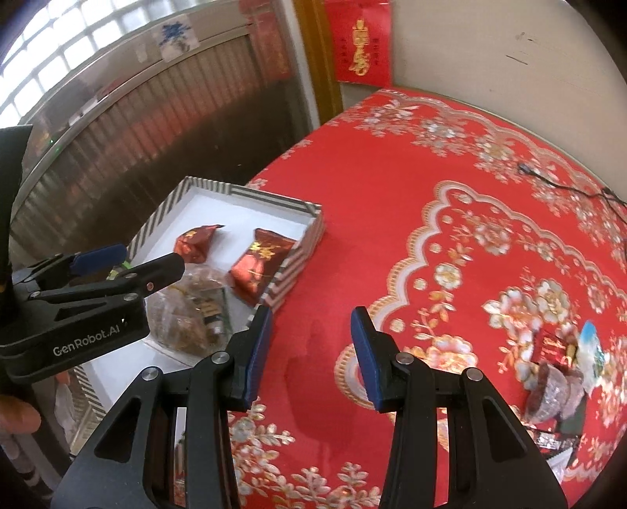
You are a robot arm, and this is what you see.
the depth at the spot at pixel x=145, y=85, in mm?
255 millimeters.
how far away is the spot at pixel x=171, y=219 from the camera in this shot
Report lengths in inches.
11.9 inches.
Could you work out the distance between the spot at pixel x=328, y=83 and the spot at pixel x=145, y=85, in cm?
46.7 centimeters.
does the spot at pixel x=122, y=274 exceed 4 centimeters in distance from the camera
Yes.
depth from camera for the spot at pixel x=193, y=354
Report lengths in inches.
6.5 inches.
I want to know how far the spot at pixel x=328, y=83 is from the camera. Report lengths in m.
0.533 meters.
